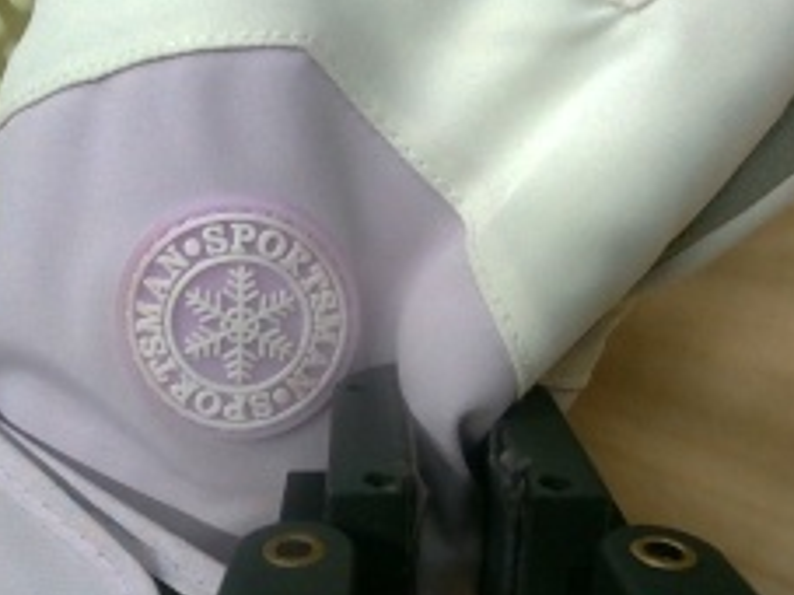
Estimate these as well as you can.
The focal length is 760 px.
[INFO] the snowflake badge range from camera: 0.090 meters.
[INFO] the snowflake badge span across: 0.026 meters.
